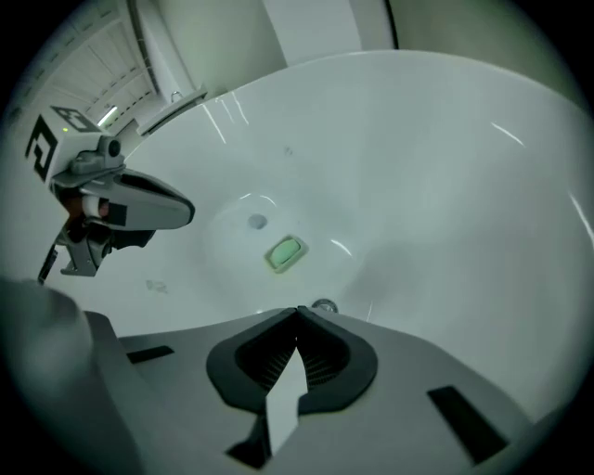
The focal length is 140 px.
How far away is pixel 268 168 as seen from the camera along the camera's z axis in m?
0.457

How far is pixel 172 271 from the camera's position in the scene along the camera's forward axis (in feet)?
1.524

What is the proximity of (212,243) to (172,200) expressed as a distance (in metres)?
0.500

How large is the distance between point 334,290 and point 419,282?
0.189 metres

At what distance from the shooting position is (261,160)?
0.461 metres

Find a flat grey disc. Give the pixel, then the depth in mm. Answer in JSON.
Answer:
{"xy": [257, 221], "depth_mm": 519}

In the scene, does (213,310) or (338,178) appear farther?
(213,310)

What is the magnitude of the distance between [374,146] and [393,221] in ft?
0.457

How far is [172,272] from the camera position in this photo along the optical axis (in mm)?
463

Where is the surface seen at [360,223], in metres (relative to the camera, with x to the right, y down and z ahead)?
(0.145, -0.033, 0.309)

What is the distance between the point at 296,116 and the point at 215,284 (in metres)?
0.544

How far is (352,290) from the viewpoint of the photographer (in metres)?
0.316

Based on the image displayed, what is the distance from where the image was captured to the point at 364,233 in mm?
312

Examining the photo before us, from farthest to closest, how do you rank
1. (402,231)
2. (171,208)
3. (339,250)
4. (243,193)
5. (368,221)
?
1. (243,193)
2. (339,250)
3. (368,221)
4. (402,231)
5. (171,208)

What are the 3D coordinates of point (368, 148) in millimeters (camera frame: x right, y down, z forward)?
(118, -148, 198)

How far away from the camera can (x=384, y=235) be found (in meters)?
0.265

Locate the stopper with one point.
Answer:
(323, 306)

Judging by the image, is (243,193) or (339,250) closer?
(339,250)

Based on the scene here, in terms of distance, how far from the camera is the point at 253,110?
331 millimetres
